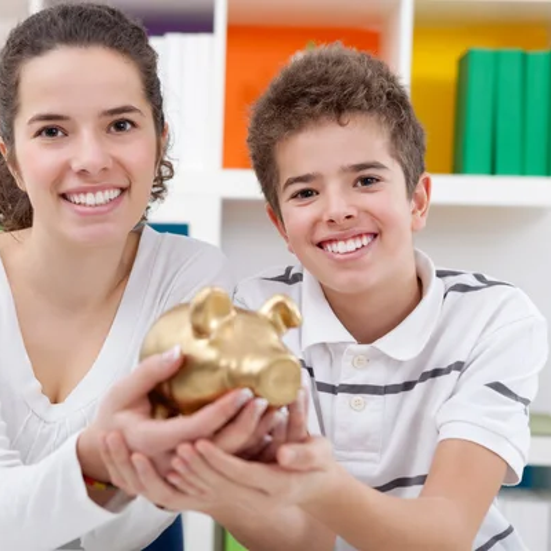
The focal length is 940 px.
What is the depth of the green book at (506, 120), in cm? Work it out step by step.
Edge pixels: (510, 49), (507, 174)
Real size ≈ 27.1 cm
Size in pixels = √((510 - 507)² + (174 - 49)²) = 125 px
Depth = focal length · real size / size in pixels = 940 · 27.1 / 125 = 203.8 cm
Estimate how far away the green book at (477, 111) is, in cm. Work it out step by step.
Edge pixels: (476, 48), (473, 174)
Real size ≈ 27.2 cm
Size in pixels = √((476 - 473)² + (174 - 48)²) = 126 px
Depth = focal length · real size / size in pixels = 940 · 27.2 / 126 = 202.9 cm
